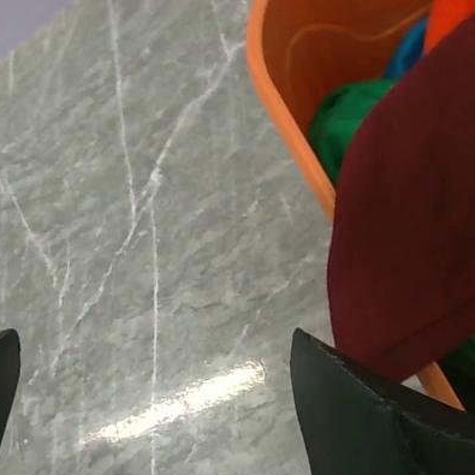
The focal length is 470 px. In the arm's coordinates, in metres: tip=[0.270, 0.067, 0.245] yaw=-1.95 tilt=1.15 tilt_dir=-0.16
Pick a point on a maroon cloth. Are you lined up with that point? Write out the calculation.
Maroon cloth: at (437, 255)
Spot straight below the gripper: (307, 372)
Error right in the picture ≈ 0.086 m
Error up in the picture ≈ 0.038 m
Picture right, in the arm's axes = (cos(yaw), sin(yaw)) = (cos(-1.95), sin(-1.95)) = (-0.370, -0.929)
Picture up, in the arm's axes = (-sin(yaw), cos(yaw)) = (0.929, -0.370)
Move = error right × picture right + error up × picture up = 0.086 × (-0.370, -0.929) + 0.038 × (0.929, -0.370) = (0.003, -0.094) m
Target = tip + move = (0.270, 0.067) + (0.003, -0.094) = (0.273, -0.027) m
Length of the move = √(0.003² + (-0.094)²) = 0.094 m
Lined up (within 0.02 m)? 0.094 ≥ 0.02, so no
